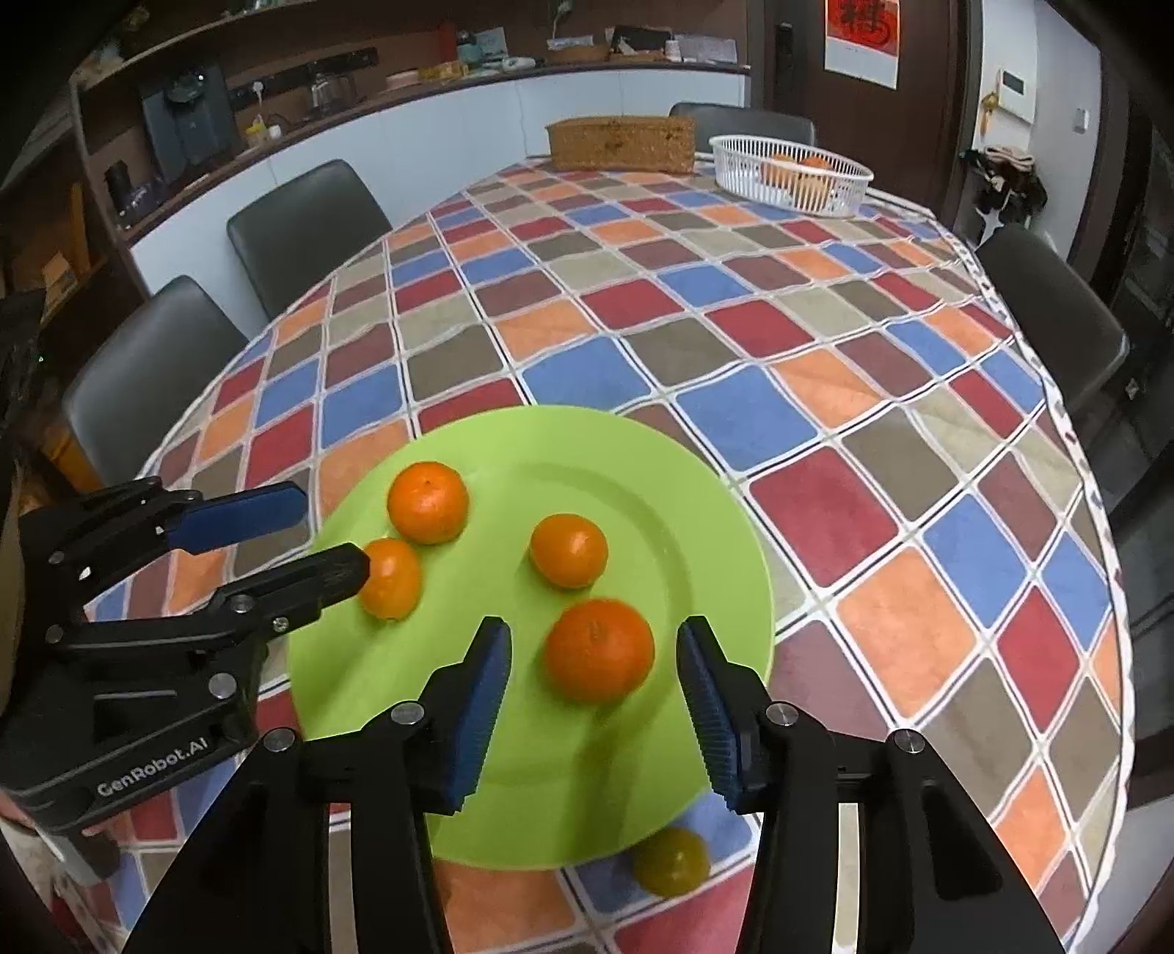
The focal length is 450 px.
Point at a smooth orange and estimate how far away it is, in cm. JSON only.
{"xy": [425, 494], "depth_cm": 19.4}
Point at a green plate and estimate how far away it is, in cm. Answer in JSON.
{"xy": [577, 783], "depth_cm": 14.3}
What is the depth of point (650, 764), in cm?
14.2
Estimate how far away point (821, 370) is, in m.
0.279
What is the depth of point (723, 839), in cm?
13.4
